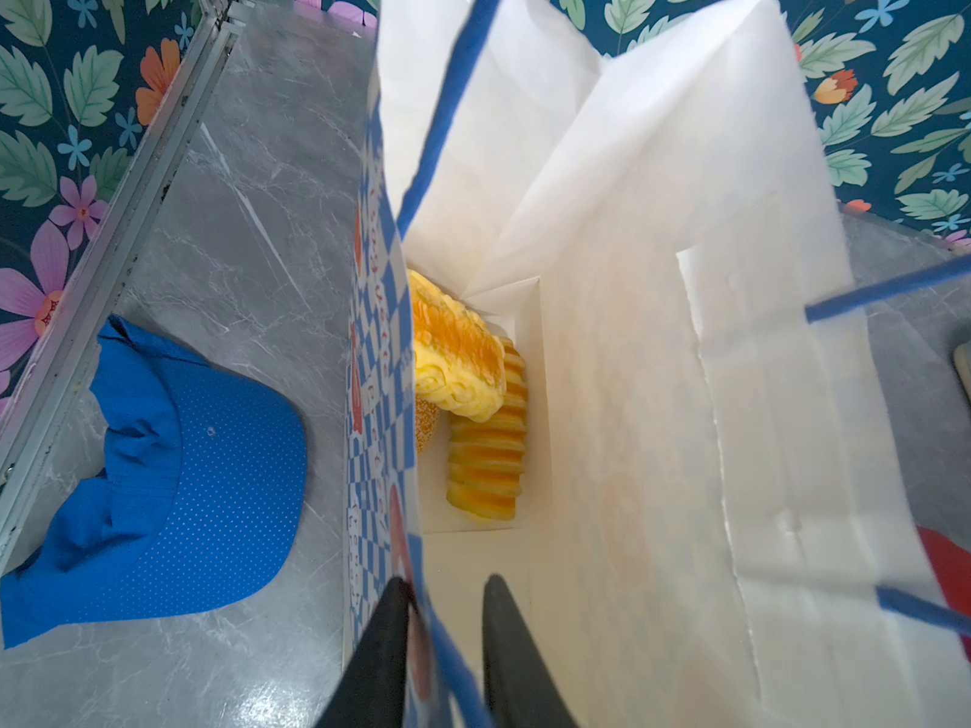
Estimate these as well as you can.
> Which is nearer to the fingertips of the gripper, the ridged loaf at (457,352) or the blue cap at (173,480)?
[A] the blue cap [B] the ridged loaf
B
> What is the fingertip distance to the striped loaf at (488,460)?
[A] 142 mm [B] 209 mm
B
